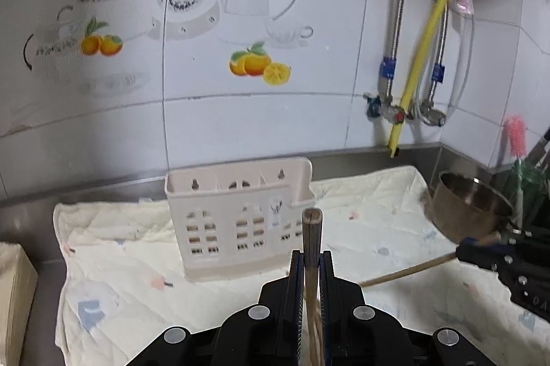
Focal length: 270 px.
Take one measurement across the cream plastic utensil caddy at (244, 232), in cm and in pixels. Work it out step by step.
Actual size ≈ 15.5 cm
Opposite edges: (236, 162), (249, 272)
Size in the image = √((249 - 236)² + (272 - 162)²) = 111 px
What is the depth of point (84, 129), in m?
0.285
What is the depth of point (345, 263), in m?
0.418
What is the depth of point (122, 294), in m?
0.285
